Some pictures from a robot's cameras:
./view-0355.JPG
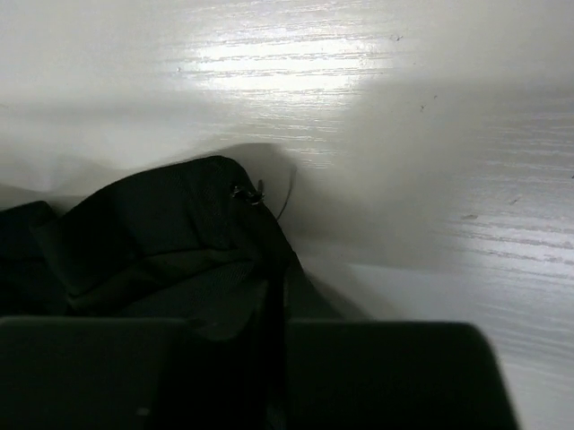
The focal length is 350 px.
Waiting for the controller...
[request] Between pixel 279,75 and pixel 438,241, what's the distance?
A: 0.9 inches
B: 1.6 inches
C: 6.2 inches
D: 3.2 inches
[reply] D
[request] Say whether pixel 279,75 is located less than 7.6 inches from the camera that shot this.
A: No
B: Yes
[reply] B
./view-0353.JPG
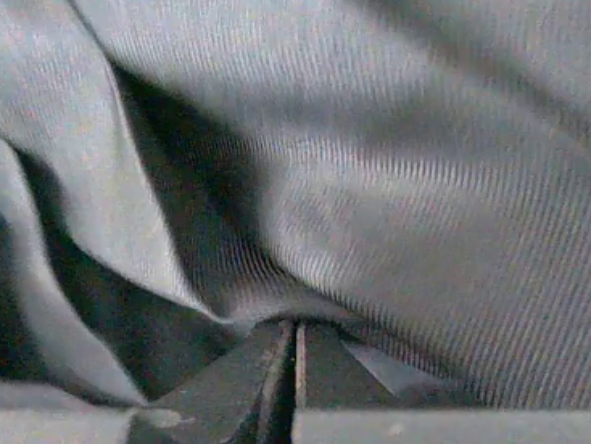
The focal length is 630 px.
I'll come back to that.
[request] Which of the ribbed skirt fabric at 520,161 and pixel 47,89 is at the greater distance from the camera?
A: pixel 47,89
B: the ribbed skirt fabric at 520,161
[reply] A
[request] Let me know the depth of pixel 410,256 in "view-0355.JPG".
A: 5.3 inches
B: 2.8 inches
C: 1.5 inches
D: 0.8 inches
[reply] A
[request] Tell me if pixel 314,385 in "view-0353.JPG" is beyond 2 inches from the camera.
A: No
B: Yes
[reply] B
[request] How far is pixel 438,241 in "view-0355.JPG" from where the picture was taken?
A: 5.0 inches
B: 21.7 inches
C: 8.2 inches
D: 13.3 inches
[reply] A
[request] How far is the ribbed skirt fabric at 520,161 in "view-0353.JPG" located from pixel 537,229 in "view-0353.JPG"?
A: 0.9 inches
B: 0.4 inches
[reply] B
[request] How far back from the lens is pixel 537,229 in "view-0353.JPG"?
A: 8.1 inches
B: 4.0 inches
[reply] B
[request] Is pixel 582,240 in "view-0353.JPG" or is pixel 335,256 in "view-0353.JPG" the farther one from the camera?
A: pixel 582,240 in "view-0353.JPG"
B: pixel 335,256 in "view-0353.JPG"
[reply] B
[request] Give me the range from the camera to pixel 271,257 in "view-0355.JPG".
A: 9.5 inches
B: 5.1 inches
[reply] B
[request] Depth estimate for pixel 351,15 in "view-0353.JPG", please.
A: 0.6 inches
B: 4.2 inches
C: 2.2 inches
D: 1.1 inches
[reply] B
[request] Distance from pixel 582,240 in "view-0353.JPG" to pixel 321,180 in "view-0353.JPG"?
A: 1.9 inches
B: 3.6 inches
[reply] A
